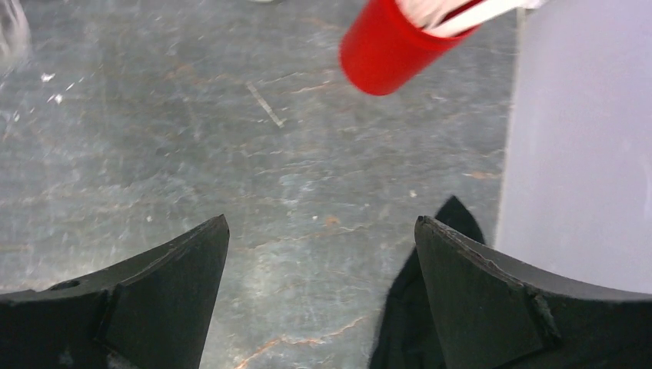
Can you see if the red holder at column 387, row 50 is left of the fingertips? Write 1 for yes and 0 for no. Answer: 0
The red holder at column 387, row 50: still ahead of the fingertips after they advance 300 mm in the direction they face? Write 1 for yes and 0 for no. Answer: 0
